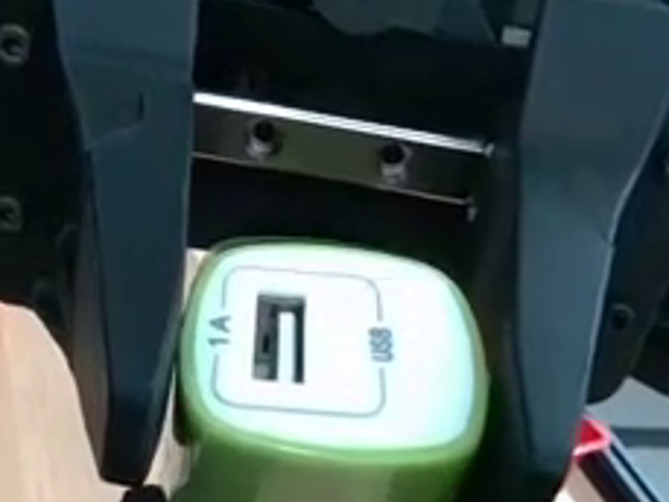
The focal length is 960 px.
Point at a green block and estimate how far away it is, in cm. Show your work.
Position in the image: (325, 448)
Opposite edges: (181, 440), (473, 452)
Span in pixels = sqrt((473 - 181)^2 + (452 - 440)^2) = 292 px
Real span ≈ 2.6 cm
Distance = focal length * real span / span in pixels = 960 * 2.6 / 292 = 8.5 cm
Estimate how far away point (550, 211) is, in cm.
10.4
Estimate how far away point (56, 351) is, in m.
0.489
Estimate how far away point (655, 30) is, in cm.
11.9
